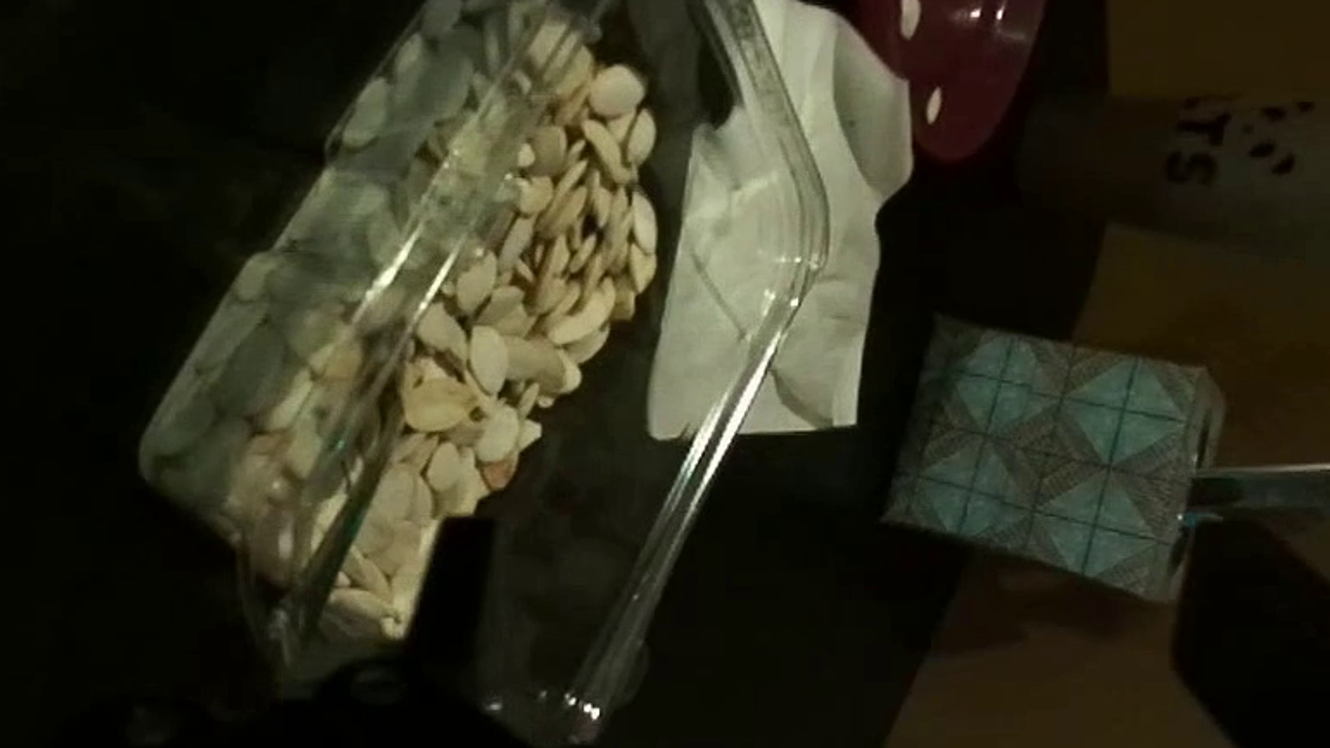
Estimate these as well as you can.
Operator: Give me the width of the tissue box, please.
Robot: 12.8 cm
Operator: What's the distance to the container seen at 315,391 from the camera position?
Robot: 25.4 cm
